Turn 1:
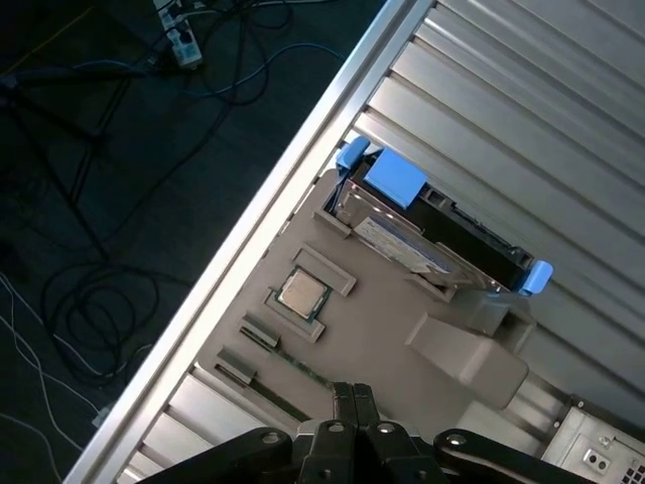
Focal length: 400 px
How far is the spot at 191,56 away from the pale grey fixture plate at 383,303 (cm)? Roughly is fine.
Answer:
113
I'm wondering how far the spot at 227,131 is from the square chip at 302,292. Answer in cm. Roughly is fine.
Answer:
98
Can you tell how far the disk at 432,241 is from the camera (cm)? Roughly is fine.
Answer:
20
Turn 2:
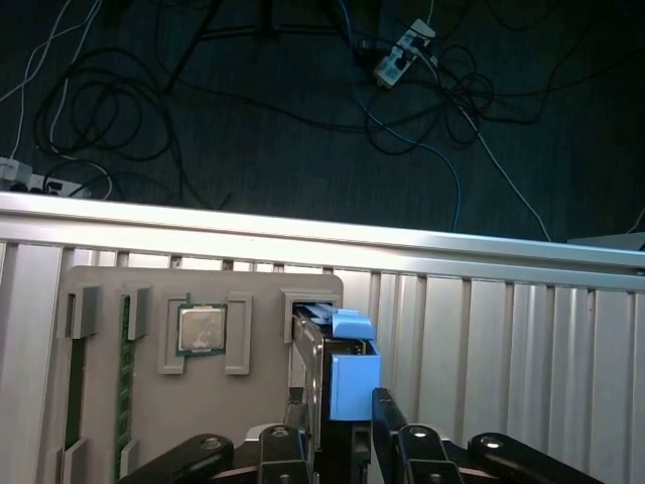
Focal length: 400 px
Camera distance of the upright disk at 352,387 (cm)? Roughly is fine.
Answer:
15
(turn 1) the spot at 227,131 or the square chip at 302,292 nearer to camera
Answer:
square chip at 302,292
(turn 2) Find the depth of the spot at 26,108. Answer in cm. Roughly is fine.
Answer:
110
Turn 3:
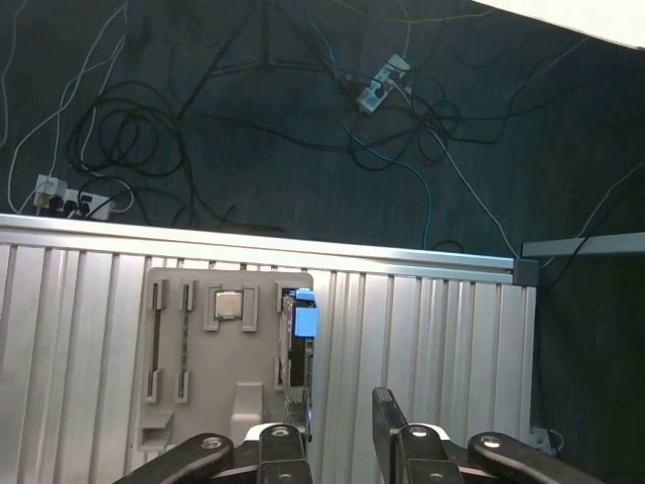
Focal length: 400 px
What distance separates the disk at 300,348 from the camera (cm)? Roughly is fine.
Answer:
37
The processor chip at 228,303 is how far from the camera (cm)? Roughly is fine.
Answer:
50
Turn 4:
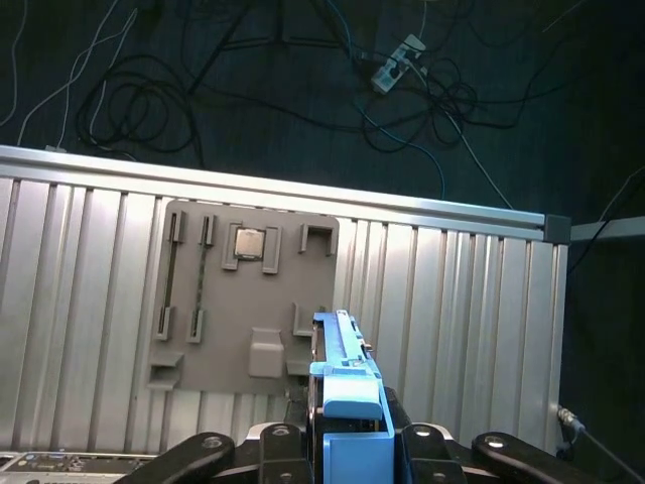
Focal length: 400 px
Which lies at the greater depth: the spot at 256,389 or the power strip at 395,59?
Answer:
power strip at 395,59
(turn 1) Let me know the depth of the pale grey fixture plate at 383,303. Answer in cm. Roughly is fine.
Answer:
34
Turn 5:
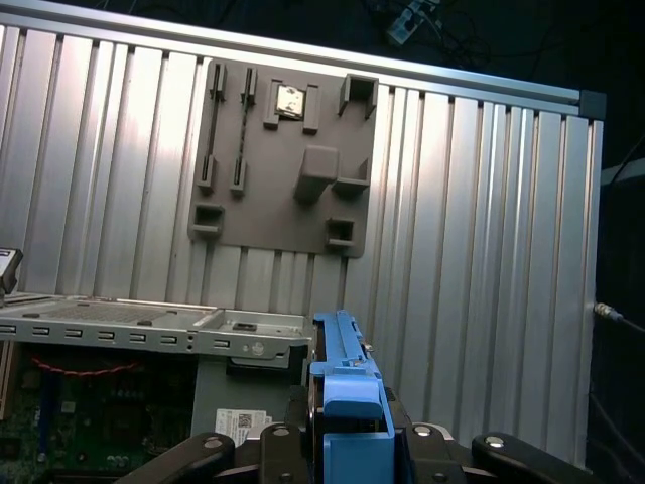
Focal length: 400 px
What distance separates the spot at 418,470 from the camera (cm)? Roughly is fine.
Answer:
9
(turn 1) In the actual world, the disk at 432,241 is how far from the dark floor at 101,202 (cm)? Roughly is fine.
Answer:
122
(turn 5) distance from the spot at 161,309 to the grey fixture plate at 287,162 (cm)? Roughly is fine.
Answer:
21
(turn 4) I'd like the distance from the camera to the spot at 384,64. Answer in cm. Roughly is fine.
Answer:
137
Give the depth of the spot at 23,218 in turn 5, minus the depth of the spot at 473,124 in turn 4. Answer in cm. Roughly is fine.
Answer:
-97
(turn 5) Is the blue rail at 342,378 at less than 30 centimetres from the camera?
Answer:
Yes
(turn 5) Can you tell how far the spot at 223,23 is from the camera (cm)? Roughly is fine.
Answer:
131
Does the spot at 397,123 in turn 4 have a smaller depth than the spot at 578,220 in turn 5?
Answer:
No
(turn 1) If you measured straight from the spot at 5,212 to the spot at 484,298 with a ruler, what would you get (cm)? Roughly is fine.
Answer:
137
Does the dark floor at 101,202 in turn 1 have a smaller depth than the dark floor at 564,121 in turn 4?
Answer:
Yes
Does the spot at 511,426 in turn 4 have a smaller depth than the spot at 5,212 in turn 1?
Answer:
Yes
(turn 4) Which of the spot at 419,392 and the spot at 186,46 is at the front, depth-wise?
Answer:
spot at 419,392
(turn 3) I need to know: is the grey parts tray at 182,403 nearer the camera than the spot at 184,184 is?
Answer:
Yes
